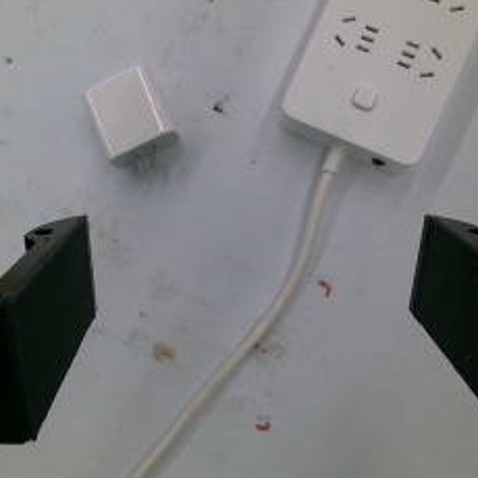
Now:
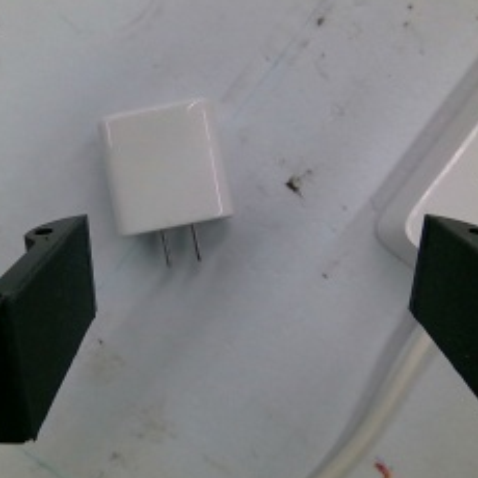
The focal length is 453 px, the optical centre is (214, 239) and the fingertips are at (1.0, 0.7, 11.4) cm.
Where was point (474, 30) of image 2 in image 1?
out of view
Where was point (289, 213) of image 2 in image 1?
[220, 127]
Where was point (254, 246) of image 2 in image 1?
[201, 154]
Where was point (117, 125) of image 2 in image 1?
[93, 94]
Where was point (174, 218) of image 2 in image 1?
[137, 143]
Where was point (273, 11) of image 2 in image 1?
[179, 1]
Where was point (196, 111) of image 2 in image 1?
[135, 71]
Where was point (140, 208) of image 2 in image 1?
[117, 143]
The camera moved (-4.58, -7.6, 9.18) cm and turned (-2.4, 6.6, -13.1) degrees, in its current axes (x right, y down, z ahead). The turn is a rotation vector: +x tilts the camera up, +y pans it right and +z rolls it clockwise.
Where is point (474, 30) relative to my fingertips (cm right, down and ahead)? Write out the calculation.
Match in image 1: out of view, so can't triangulate
Depth ≈ 20.5 cm
Right of the camera ≈ 11.9 cm
Down from the camera ≈ -9.6 cm
From the fingertips = (right, down, depth) - fingertips = (11.9, -9.6, 20.5) - (1.0, 0.7, 11.4) = (10.9, -10.3, 9.1) cm
Would the fingertips close on that exact spot? no
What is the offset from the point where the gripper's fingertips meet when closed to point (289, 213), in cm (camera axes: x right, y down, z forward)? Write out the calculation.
Match in image 1: (220, 127)
Lens distortion: small
With the camera's turn undone = (220, 127) rotated by (2.4, -6.6, 13.1) degrees = (196, 105)
Disparity in y = 105 - 213 = -108 px
Pixels from centre = 105 - 239 = -134 px
Depth = (focal length · move down - pixels from centre · move ahead) / disparity = (453 · (-7.6) - (-134) · 9.18) / (-108) = (-3442.8 - (-1230.12)) / (-108) = -2212.68 / (-108) = 20.5 cm
Right of the camera = (x - centre x) · depth / focal length = (289 - 214) · 20.5 / 453 = 3.4 cm
Down from the camera = (y - centre y) · depth / focal length = (213 - 239) · 20.5 / 453 = -1.2 cm
From the fingertips = (right, down, depth) - fingertips = (3.4, -1.2, 20.5) - (1.0, 0.7, 11.4) = (2.4, -1.9, 9.1) cm
Would the fingertips close on that exact spot? no
